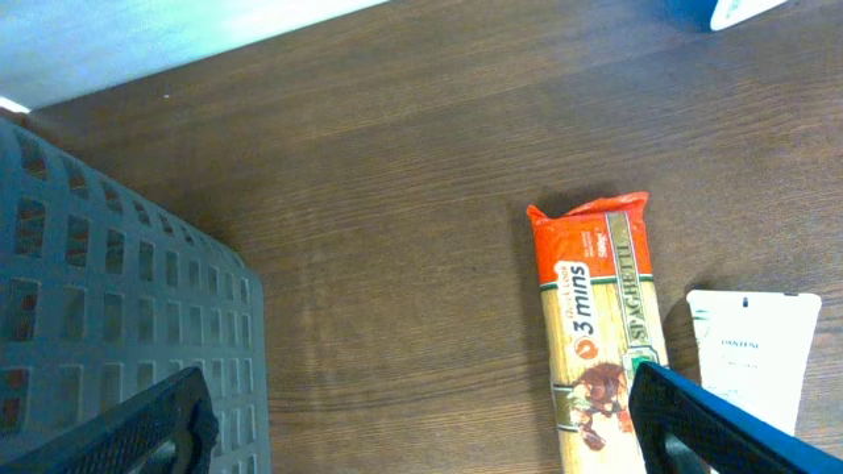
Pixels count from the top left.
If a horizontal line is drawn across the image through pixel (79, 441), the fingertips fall above it.
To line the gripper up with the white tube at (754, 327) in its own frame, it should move 22.9 cm to the right and 11.1 cm down.
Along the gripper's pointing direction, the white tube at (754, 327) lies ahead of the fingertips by 16.5 cm.
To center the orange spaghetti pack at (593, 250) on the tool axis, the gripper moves 13.1 cm to the right and 8.0 cm down.
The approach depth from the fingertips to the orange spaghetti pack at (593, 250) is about 21.9 cm.
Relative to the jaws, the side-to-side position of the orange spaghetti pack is 13.1 cm to the right.
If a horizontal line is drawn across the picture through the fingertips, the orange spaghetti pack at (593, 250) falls above it.
